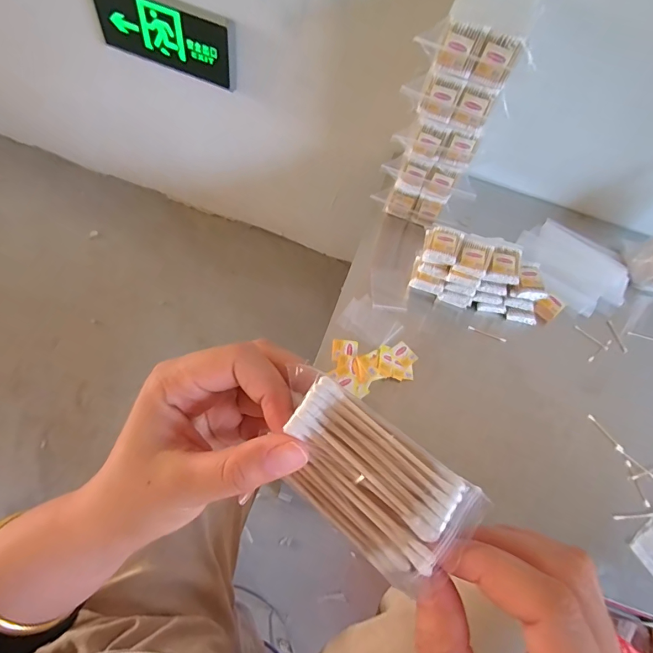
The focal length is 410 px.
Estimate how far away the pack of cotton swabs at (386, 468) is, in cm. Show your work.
Endpoints: (291, 381), (480, 521)
Actual span: about 9.5 cm
Span in pixels = sqrt((480 - 291)^2 + (521 - 381)^2) = 235 px
Distance = focal length * actual span / span in pixels = 410 * 9.5 / 235 = 16.6 cm
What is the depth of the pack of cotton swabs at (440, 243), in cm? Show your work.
Endpoints: (446, 226), (437, 264)
Actual span: about 7.0 cm
Span in pixels = sqrt((446 - 437)^2 + (264 - 226)^2) = 39 px
Distance = focal length * actual span / span in pixels = 410 * 7.0 / 39 = 73.6 cm
